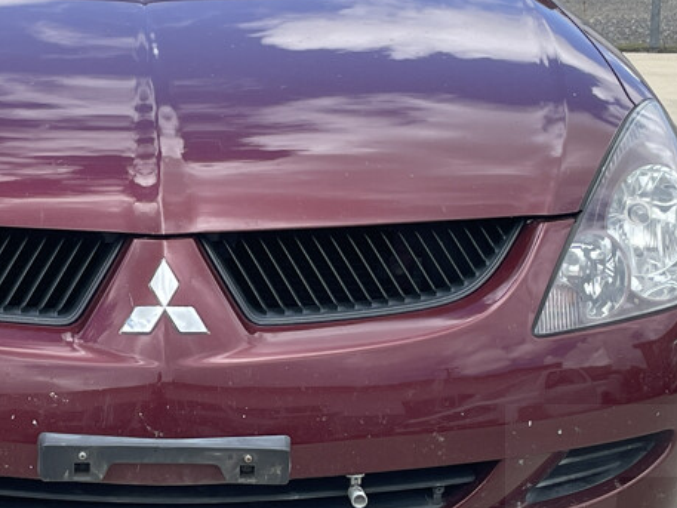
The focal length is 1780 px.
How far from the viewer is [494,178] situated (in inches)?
105

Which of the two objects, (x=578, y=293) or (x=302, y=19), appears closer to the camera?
(x=578, y=293)

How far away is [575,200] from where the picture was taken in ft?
8.86

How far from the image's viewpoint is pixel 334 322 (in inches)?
99.5

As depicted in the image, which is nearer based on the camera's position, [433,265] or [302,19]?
[433,265]

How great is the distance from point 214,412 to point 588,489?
64 cm

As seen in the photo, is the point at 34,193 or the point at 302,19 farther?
the point at 302,19

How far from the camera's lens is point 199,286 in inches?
98.0

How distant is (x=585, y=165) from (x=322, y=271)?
0.46 m

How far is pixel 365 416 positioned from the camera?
249cm

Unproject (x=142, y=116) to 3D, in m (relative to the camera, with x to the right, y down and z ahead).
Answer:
(-0.30, -0.21, 2.69)

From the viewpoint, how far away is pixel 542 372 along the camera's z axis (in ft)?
8.51

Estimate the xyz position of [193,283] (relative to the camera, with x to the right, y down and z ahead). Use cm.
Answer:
(-20, 4, 249)

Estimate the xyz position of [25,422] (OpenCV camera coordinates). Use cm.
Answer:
(-43, 23, 242)

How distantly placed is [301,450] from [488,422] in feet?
0.91

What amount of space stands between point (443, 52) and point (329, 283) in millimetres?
622

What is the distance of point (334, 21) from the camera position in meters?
3.15

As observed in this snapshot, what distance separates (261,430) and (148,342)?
0.64 feet

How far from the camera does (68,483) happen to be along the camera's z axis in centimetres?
248

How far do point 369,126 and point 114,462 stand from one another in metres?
0.67

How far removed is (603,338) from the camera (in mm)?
2652
